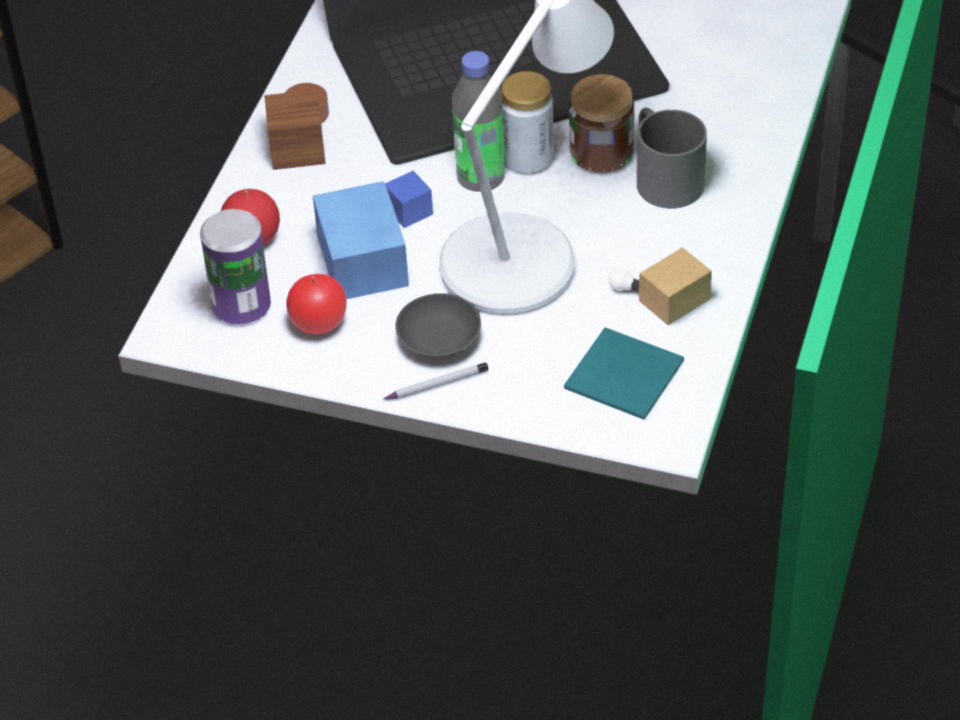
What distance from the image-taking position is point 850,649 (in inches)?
131.08

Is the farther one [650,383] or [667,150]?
[667,150]

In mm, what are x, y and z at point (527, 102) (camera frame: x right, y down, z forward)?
(54, -292, 2662)

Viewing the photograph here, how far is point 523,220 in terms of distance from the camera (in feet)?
8.749

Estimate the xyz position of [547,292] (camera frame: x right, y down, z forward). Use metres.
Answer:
(0.075, -0.075, 2.590)

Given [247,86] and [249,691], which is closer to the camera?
[249,691]

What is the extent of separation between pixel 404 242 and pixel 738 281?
37.5 centimetres

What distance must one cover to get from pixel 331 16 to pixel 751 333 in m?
1.124

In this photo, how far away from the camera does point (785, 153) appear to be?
2753 millimetres

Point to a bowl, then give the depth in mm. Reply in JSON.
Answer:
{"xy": [438, 325], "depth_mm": 2580}

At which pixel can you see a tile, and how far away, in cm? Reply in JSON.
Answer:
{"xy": [624, 373], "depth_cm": 252.0}

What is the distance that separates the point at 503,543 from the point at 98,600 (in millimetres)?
600

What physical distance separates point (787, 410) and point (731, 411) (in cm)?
8.7

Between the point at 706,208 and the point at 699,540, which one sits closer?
the point at 706,208

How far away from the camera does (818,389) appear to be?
230.2 cm

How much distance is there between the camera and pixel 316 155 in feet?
9.041

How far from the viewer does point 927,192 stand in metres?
3.952

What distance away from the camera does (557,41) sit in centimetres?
248.7

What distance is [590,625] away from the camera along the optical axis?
3.373m
